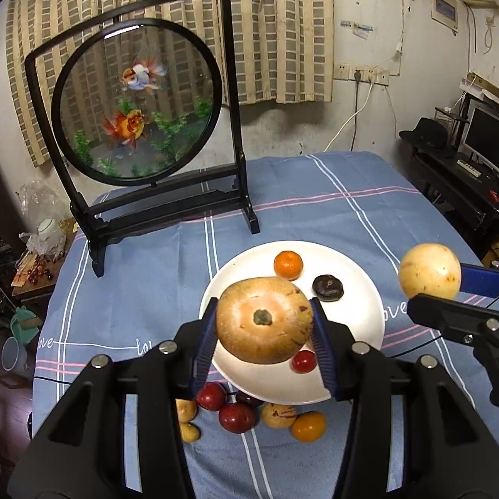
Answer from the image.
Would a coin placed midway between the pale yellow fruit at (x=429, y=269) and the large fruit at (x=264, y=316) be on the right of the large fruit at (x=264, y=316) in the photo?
Yes.
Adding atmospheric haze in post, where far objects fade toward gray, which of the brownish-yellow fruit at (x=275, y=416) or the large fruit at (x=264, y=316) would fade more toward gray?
The brownish-yellow fruit.
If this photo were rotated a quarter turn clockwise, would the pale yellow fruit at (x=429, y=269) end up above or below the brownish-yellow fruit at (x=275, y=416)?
Below.
